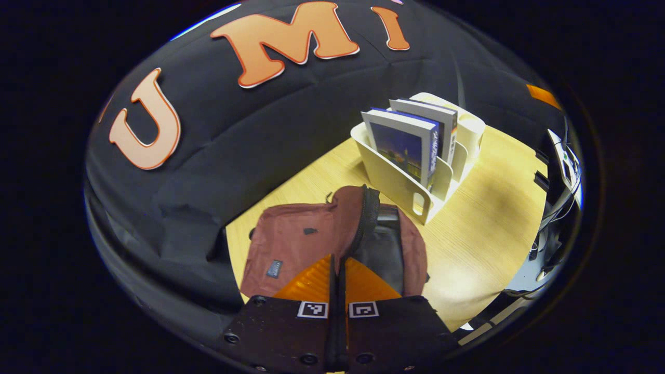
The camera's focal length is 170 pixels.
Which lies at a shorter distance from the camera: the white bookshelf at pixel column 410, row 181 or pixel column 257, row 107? the white bookshelf at pixel column 410, row 181
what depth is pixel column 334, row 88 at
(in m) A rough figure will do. approx. 0.42 m
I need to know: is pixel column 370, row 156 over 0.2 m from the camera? yes
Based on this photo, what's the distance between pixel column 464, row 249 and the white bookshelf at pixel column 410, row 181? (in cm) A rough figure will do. approx. 23 cm
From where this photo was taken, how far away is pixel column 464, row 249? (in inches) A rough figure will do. approx. 10 in
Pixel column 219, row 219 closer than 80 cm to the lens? yes
